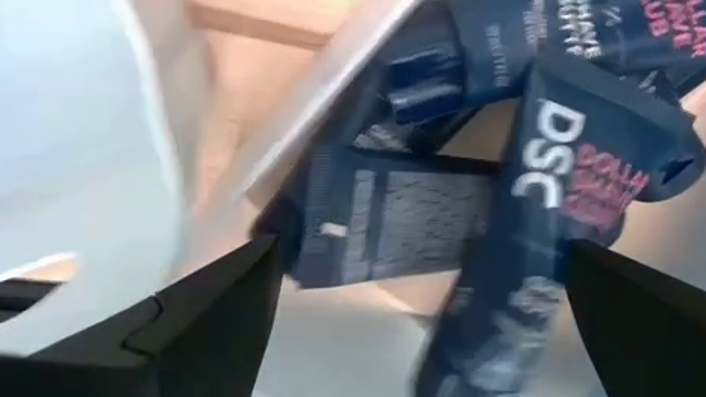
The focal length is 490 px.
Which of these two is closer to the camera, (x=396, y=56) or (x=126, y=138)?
(x=396, y=56)

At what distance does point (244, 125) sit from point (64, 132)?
2.11 inches

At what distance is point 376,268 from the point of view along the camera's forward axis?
0.146 meters

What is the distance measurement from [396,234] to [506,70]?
0.056m

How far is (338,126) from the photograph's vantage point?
138mm

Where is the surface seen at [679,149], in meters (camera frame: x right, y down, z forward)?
(0.083, -0.012, 0.119)

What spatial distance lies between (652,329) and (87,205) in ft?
0.441

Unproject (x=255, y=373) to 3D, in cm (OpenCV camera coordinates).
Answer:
(-1.8, 3.2, 9.4)

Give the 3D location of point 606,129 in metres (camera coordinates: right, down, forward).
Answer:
(0.059, -0.016, 0.110)

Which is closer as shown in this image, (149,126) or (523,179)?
(523,179)

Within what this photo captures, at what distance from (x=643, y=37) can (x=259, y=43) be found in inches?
4.10

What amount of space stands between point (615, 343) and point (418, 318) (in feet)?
0.394

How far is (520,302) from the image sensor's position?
0.112m

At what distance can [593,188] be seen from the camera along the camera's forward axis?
112mm

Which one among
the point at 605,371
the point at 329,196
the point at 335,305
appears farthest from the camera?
the point at 335,305

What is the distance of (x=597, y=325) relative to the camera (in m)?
0.091

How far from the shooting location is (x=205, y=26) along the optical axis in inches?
5.68

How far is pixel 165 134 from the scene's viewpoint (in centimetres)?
8.2

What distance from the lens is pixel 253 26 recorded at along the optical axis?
0.145 m

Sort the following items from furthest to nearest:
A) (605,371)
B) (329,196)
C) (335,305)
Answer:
(335,305) > (329,196) > (605,371)

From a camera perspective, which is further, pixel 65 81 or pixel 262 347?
pixel 65 81

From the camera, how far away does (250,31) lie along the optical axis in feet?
0.479
